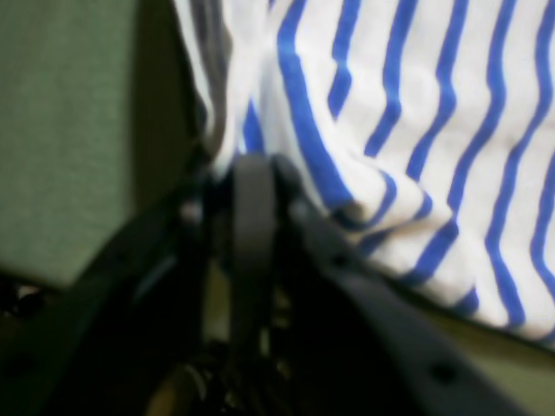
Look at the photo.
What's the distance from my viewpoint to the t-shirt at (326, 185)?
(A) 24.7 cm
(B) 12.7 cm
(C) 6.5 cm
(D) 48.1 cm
(B) 12.7 cm
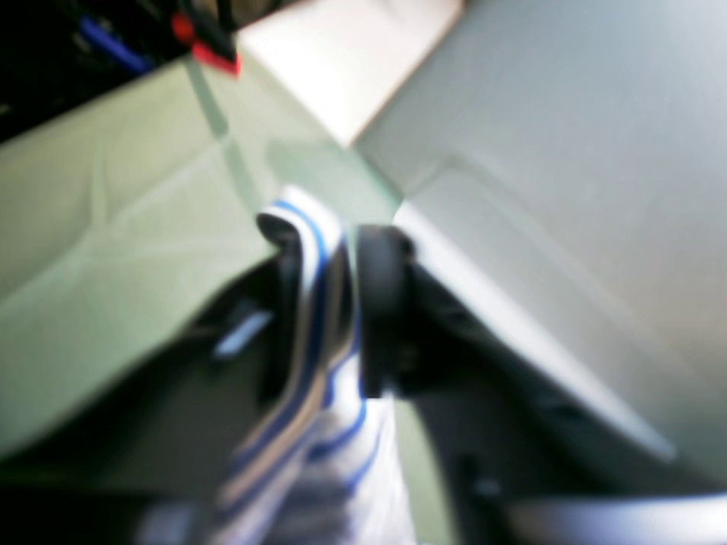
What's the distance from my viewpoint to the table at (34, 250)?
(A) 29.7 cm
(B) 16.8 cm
(A) 29.7 cm
